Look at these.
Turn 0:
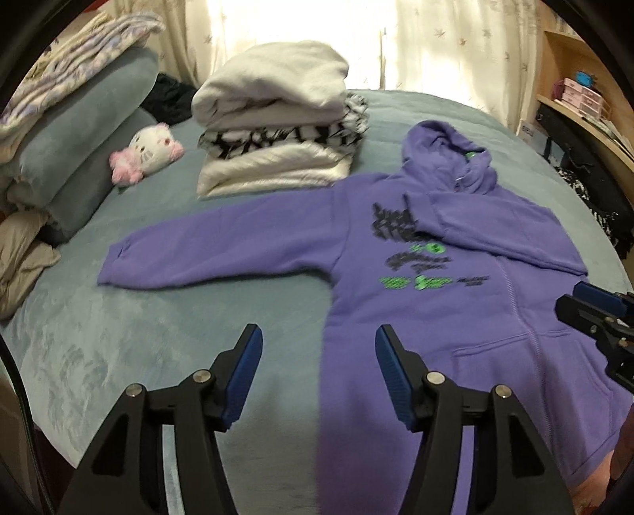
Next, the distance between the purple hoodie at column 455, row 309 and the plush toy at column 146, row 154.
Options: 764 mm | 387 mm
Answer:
764 mm
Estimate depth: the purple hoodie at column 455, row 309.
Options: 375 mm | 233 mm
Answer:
233 mm
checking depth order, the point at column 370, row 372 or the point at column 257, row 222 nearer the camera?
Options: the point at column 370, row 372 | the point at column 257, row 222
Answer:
the point at column 370, row 372
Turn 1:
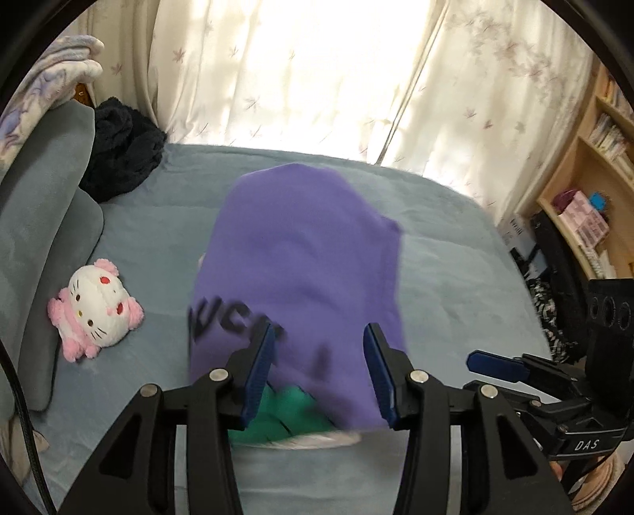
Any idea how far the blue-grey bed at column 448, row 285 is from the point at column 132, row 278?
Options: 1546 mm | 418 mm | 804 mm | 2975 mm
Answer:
804 mm
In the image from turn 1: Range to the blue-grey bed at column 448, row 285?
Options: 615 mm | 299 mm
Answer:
615 mm
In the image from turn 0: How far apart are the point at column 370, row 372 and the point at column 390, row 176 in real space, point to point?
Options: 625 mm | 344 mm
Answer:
344 mm
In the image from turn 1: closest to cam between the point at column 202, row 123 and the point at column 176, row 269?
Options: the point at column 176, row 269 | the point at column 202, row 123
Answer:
the point at column 176, row 269
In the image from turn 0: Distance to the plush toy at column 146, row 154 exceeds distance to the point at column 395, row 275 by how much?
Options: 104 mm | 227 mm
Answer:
227 mm
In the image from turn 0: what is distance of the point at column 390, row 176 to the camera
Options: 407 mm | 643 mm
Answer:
407 mm
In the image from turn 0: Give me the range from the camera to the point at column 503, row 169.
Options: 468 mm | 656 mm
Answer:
468 mm
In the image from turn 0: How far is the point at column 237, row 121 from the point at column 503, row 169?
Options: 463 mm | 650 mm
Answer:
650 mm
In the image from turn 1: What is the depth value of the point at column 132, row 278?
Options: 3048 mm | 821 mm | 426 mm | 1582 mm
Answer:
426 mm
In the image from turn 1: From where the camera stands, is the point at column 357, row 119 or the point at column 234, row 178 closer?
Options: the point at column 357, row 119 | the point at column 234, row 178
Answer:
the point at column 234, row 178
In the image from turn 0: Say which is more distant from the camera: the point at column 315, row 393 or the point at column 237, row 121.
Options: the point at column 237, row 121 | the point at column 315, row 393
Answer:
the point at column 237, row 121
